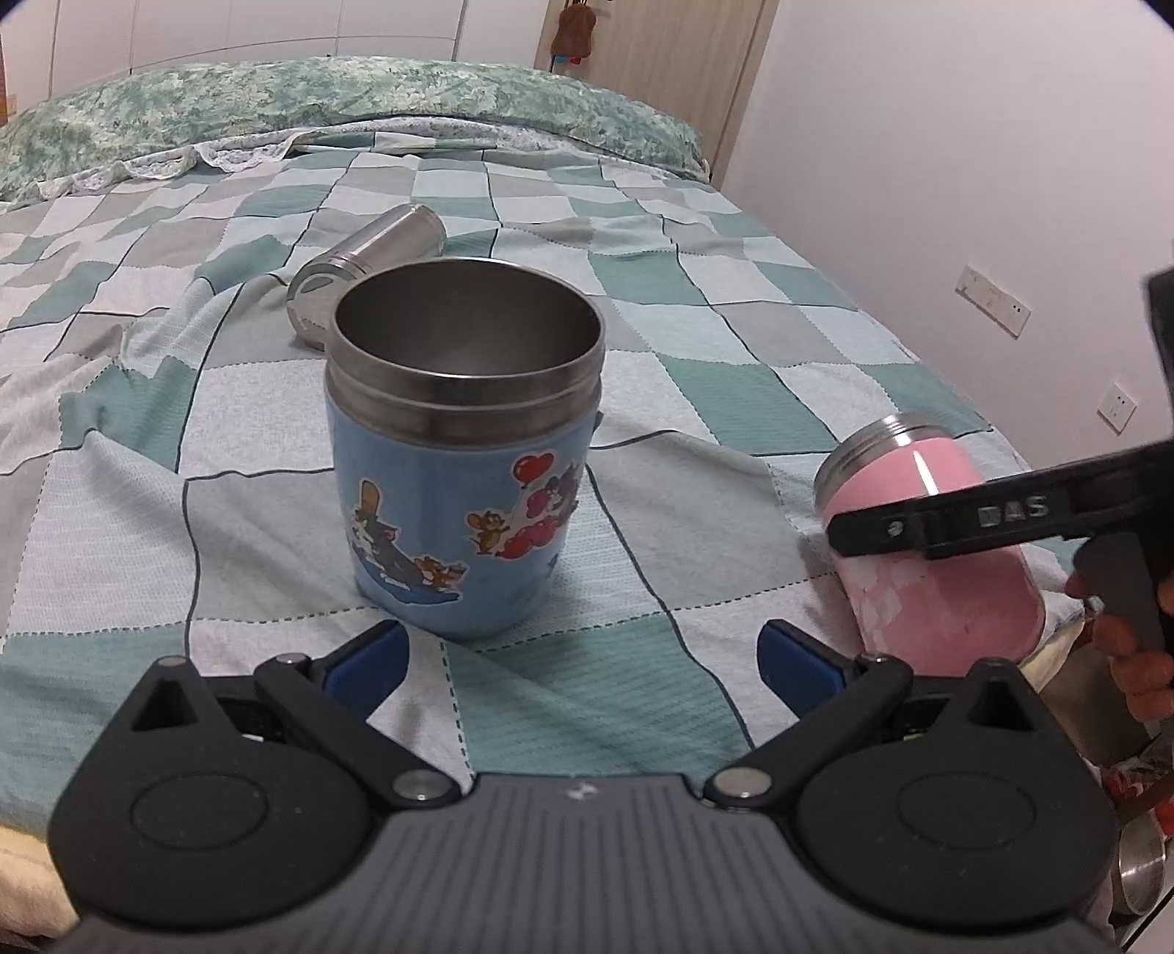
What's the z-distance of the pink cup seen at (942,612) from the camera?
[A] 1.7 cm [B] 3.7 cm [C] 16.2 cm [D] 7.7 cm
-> [C] 16.2 cm
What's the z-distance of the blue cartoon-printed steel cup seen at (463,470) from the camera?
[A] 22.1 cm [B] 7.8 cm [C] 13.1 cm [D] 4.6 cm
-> [C] 13.1 cm
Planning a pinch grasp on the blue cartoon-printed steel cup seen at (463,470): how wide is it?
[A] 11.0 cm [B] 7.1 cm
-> [B] 7.1 cm
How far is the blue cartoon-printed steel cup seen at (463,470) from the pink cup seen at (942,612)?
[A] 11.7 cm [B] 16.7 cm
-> [B] 16.7 cm
